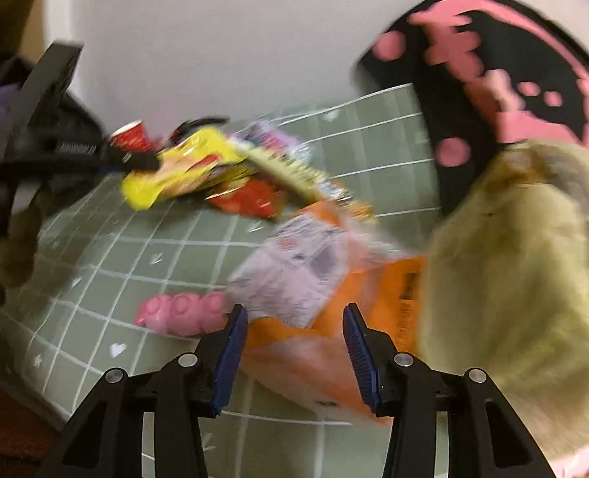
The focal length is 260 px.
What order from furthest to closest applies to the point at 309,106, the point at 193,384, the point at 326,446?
the point at 309,106 → the point at 326,446 → the point at 193,384

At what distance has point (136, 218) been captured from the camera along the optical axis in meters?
0.313

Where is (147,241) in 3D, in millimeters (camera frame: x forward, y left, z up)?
(281, 180, -2)

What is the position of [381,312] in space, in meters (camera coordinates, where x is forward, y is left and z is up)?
(0.170, -0.061, -0.052)

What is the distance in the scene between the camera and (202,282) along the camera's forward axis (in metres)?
0.235

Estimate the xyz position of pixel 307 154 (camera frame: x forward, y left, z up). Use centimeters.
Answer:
(29.4, -1.5, 10.0)

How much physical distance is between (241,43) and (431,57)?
0.241 metres

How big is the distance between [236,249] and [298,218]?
10.0cm

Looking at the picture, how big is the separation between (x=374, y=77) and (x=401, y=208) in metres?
0.182

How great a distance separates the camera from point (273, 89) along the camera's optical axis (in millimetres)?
318

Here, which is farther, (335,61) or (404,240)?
(335,61)

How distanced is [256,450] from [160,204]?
32.6cm

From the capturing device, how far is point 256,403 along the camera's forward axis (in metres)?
0.155

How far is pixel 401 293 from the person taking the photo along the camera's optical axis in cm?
17.6

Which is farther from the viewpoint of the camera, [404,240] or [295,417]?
[404,240]

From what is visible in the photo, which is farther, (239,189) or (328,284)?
(239,189)

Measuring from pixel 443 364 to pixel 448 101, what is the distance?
0.268m

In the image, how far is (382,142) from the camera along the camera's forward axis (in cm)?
25.2

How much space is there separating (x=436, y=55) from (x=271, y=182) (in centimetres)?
24.8

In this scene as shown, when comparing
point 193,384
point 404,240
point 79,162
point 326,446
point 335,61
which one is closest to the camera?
point 193,384

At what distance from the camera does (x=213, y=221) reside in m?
0.300

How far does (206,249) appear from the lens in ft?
0.878

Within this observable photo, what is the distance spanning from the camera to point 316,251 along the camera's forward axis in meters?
0.182
